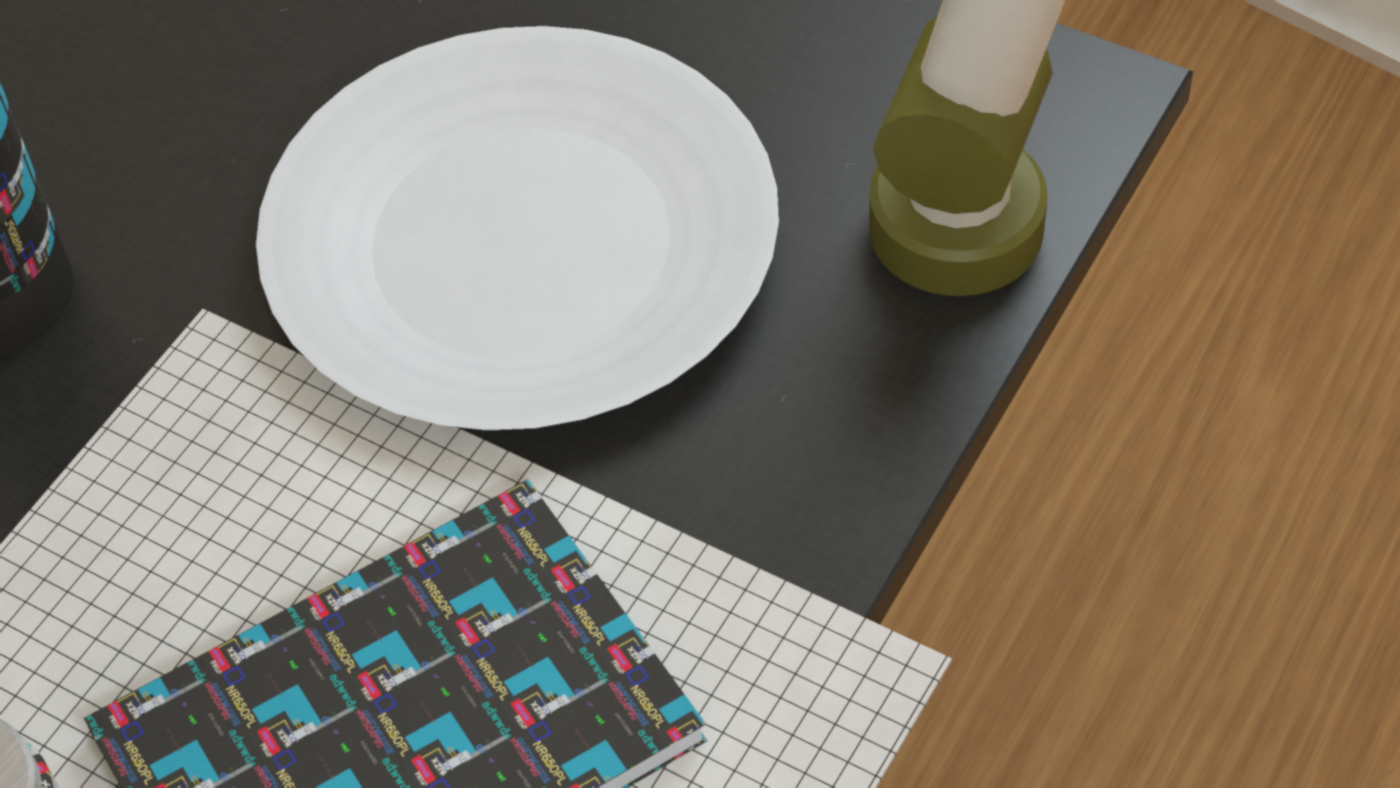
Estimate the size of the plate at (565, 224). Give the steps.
Actual size ≈ 26.5 cm
Endpoints: (257, 241), (777, 214)
Size in the image = √((777 - 257)² + (241 - 214)²) = 521 px
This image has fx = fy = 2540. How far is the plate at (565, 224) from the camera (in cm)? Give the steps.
Distance = focal length × actual size / size in the image = 2540 × 26.5 / 521 = 129.2 cm
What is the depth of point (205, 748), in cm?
112.9
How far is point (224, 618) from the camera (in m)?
1.187
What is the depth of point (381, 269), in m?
1.305
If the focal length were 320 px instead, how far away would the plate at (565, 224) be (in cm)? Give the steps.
Distance = focal length × actual size / size in the image = 320 × 26.5 / 521 = 16.3 cm
